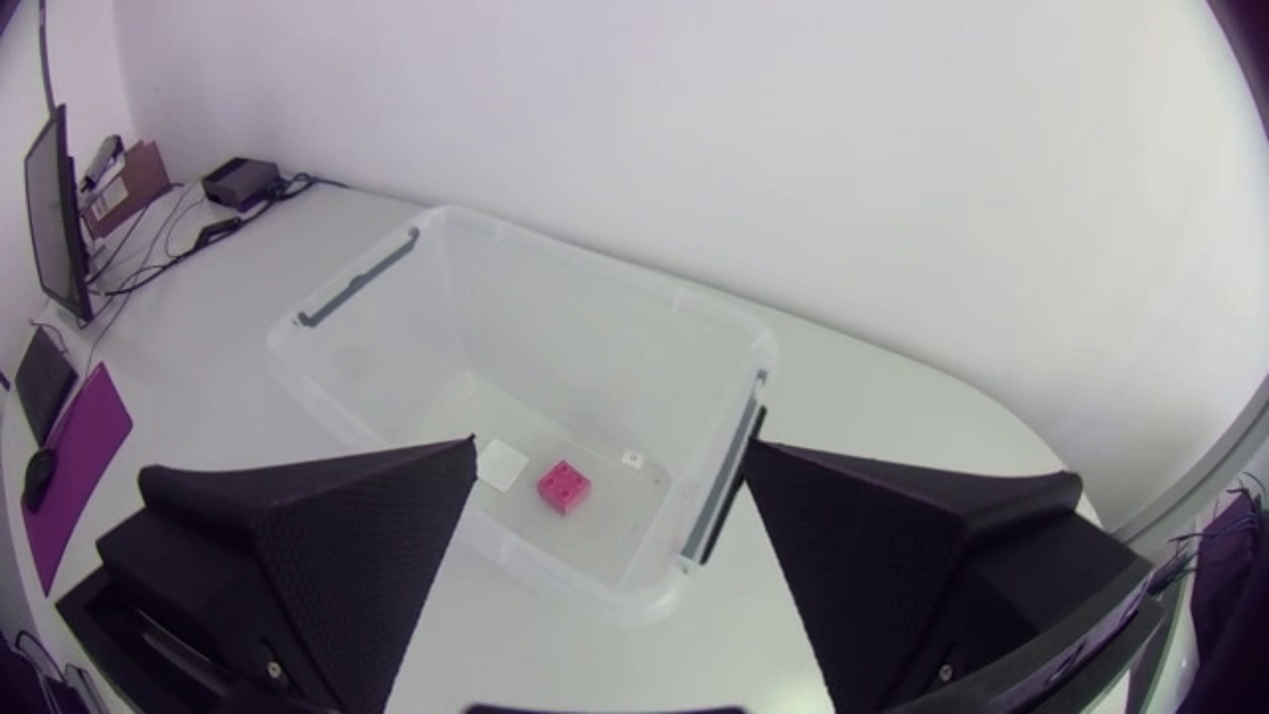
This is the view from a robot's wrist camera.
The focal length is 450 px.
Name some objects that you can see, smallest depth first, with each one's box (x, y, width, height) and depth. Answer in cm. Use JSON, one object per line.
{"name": "pink cube", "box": [537, 460, 54, 54], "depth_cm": 34.8}
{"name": "clear plastic storage bin", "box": [268, 208, 507, 413], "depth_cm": 36.7}

